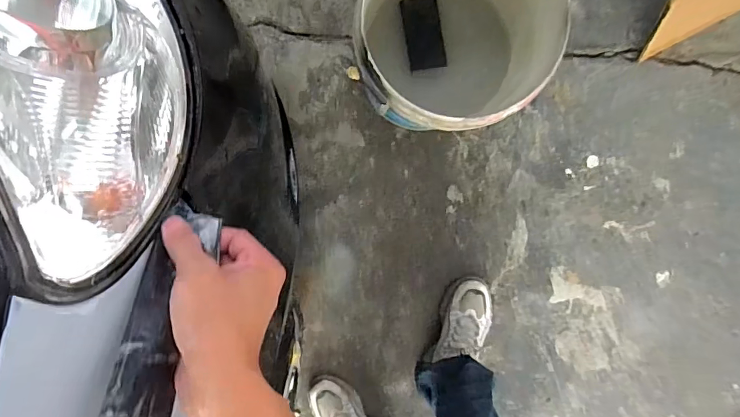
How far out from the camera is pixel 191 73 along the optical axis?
381 millimetres

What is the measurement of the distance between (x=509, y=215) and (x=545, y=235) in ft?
0.301

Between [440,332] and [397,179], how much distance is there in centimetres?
35.7

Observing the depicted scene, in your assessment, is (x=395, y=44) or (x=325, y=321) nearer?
(x=395, y=44)

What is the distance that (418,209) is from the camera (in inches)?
41.19

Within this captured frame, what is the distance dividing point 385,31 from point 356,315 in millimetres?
623

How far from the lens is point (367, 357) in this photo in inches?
42.48

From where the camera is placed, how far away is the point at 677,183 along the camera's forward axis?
1078 mm

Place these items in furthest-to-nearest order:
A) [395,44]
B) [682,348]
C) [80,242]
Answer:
[682,348], [395,44], [80,242]

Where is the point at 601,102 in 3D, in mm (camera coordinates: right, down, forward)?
(501, -233, 1038)

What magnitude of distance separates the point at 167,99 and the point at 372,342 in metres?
0.835

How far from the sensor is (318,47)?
998mm

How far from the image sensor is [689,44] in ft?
3.388

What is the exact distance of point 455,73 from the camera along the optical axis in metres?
0.869

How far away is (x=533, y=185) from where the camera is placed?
105.7cm

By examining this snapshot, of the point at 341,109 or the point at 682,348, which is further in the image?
the point at 682,348

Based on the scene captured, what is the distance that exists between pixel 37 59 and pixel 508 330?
1021 mm

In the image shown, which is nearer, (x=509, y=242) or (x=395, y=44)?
(x=395, y=44)

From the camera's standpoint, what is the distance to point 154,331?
273 mm

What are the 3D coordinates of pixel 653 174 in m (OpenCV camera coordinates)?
(0.618, -0.077, 1.065)

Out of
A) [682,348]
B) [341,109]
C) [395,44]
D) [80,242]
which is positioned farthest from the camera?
[682,348]

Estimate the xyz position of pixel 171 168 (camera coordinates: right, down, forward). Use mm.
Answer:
(-154, -31, 338)

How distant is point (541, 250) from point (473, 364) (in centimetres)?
32.3
